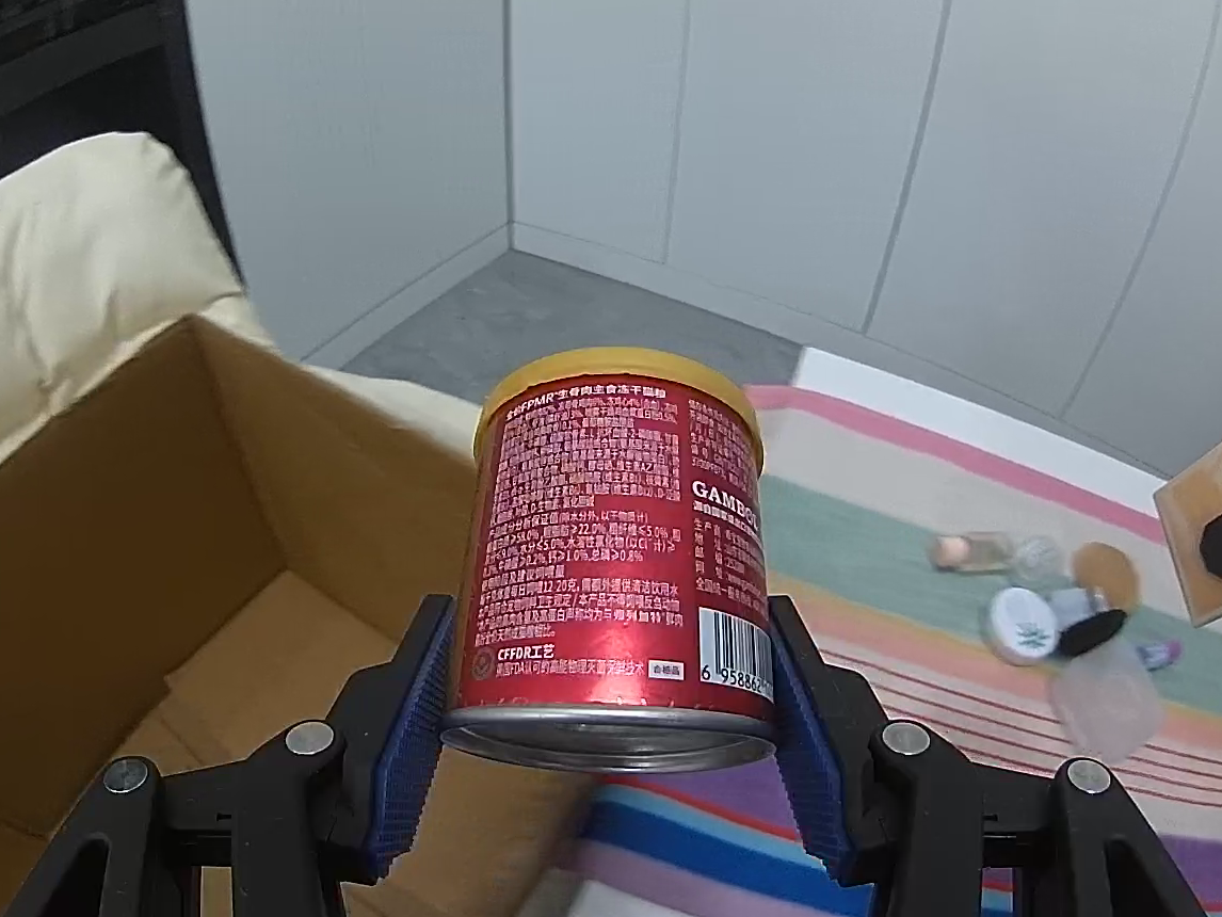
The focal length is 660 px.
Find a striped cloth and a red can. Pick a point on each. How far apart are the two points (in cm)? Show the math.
Striped cloth: at (777, 873), depth: about 27.4 cm
Red can: at (612, 568), depth: about 9.1 cm
Difference across the image: about 22.0 cm
Depth difference = 27.4 - 9.1 = 18.3 cm
Straight-line distance = sqrt(difference across the image^2 + depth difference^2) = sqrt(22.0^2 + 18.3^2) = 28.6 cm
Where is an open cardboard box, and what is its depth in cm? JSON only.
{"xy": [73, 579], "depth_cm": 25.8}
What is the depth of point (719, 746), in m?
0.093
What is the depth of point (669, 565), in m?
0.092
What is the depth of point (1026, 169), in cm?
89.2
